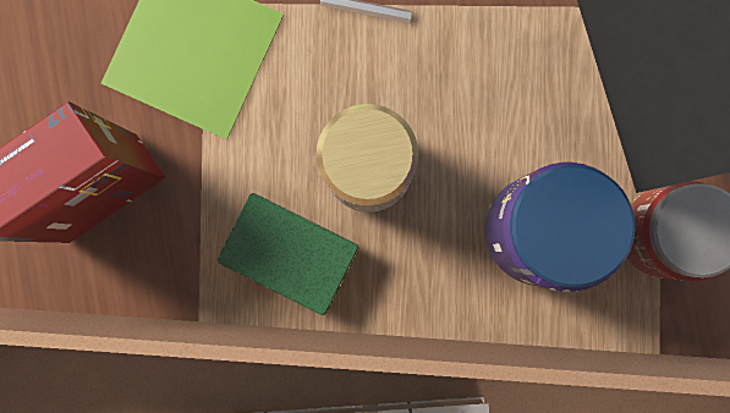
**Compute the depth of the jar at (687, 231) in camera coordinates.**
27.7 inches

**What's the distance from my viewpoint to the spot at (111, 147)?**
26.3 inches

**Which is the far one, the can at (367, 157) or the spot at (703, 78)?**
the can at (367, 157)

